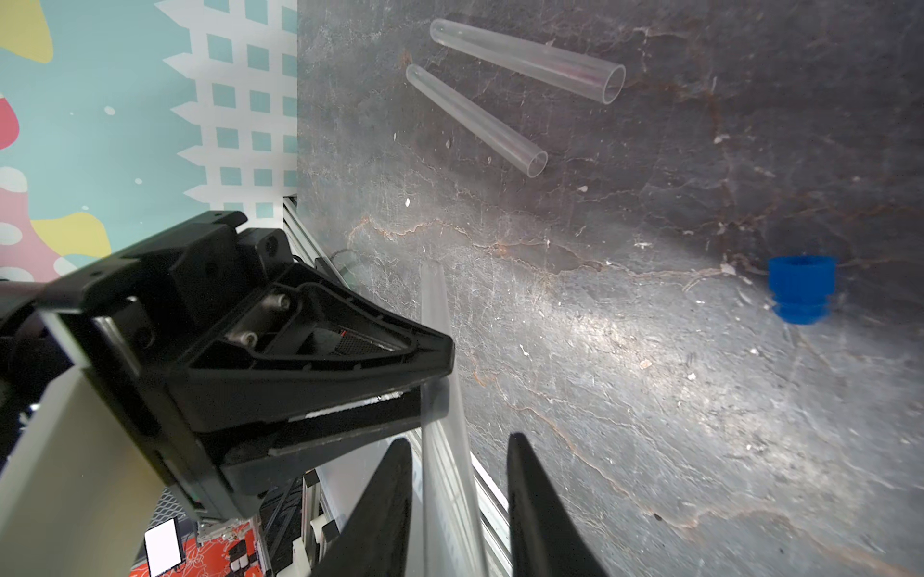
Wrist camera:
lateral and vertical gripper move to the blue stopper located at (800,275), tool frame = 112 mm right and 42 mm up
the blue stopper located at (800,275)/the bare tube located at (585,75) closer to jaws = blue stopper
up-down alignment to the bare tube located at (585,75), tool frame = 101 mm up
